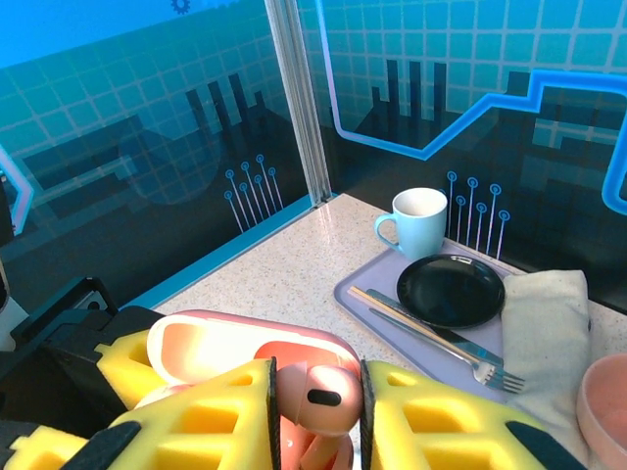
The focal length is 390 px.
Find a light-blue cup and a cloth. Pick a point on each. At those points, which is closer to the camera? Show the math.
Light-blue cup: at (418, 215), depth ≈ 62.8 cm
Cloth: at (545, 315), depth ≈ 48.3 cm
Depths: 48.3 < 62.8
Closer to the camera: cloth
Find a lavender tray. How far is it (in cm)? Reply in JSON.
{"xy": [379, 274], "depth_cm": 63.5}
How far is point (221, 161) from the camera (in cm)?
74.3
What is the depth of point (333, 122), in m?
0.776
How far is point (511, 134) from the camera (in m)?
0.504
